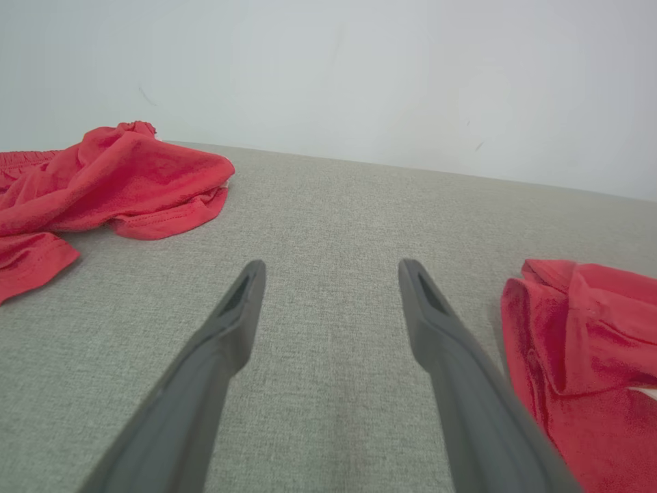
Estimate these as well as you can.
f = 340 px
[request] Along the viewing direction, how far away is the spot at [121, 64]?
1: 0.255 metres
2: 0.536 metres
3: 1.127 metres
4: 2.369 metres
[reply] 2
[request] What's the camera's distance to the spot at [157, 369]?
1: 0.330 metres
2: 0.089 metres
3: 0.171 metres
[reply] 3
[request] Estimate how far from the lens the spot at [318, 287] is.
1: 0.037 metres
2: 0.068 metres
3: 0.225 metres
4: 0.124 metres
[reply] 3
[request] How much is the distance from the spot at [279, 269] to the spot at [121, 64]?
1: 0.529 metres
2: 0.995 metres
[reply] 1
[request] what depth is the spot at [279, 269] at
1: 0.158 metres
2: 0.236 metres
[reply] 2
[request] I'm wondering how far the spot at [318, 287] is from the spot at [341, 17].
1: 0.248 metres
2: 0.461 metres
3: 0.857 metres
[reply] 2
